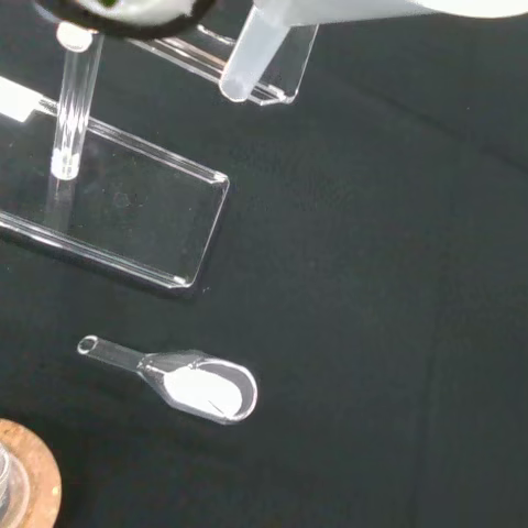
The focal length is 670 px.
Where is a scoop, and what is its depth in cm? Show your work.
Location: (182, 381)
Edge pixels: (78, 343), (256, 403)
Span in pixels = √((256 - 78)² + (403 - 343)²) = 188 px
Actual span ≈ 11.0 cm
Distance = focal length · actual span / span in pixels = 670 · 11.0 / 188 = 39.2 cm
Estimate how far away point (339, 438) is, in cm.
44.5
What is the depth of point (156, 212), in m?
0.457
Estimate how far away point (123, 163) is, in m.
0.462
